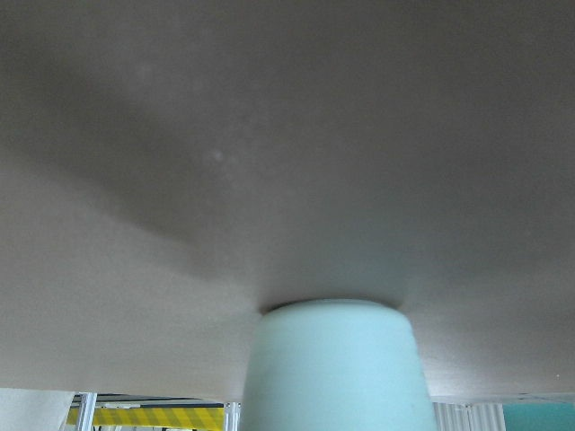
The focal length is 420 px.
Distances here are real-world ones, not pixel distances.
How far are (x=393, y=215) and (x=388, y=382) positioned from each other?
61 millimetres

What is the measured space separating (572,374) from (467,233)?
384mm

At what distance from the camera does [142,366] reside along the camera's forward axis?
32.8cm

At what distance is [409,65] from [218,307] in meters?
0.120

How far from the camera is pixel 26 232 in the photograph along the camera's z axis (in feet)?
0.293

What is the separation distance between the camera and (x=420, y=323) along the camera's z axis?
173 mm

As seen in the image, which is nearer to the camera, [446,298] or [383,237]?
[383,237]

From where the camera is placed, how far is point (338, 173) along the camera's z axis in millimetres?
67

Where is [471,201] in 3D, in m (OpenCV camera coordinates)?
(0.033, -0.003, 0.076)

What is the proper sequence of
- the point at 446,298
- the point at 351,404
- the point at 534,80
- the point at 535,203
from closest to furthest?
the point at 534,80, the point at 535,203, the point at 351,404, the point at 446,298

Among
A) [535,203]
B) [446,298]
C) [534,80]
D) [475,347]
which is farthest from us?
[475,347]

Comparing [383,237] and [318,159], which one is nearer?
[318,159]

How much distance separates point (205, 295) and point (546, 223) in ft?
0.319

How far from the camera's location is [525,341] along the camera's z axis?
214 millimetres

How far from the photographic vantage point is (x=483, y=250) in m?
0.097

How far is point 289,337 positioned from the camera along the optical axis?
131 mm

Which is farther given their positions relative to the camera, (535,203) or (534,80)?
(535,203)

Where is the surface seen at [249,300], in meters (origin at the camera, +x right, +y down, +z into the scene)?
(-0.013, 0.028, 0.141)

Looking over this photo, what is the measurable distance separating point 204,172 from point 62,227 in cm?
4.0

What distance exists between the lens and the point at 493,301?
0.457ft

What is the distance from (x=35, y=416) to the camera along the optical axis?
1.138 metres

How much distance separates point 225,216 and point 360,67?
0.143 ft

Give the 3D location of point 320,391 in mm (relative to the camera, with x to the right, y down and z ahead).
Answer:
(9, 49, 117)
